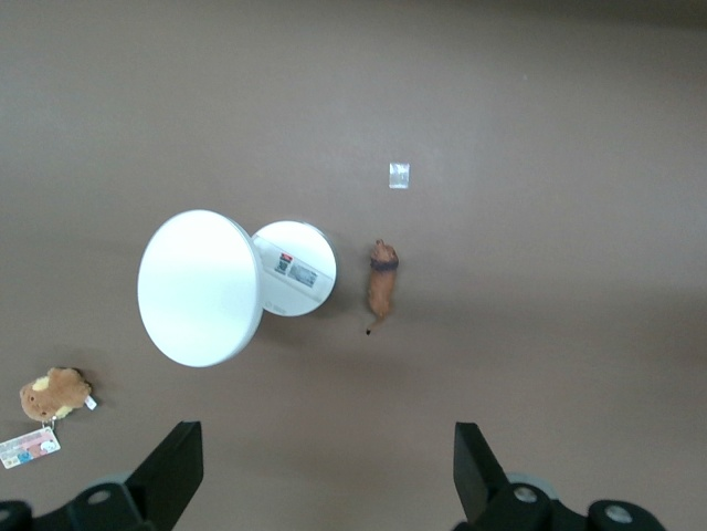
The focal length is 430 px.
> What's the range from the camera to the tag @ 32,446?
23.2 in
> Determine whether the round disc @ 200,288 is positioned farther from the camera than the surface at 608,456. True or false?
false
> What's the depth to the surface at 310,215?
21.7 in
